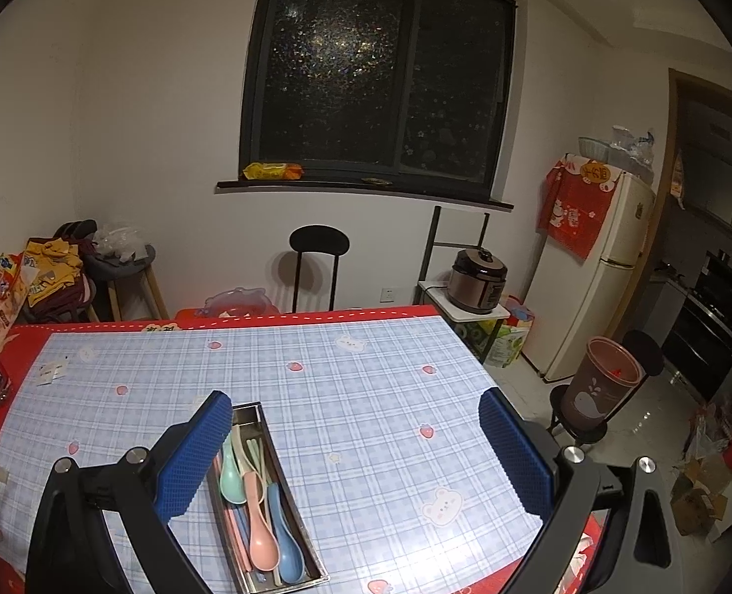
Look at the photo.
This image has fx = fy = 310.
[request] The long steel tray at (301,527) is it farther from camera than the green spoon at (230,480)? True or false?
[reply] false
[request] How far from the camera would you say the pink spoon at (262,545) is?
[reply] ~0.25 m
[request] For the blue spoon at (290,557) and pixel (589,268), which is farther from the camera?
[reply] pixel (589,268)
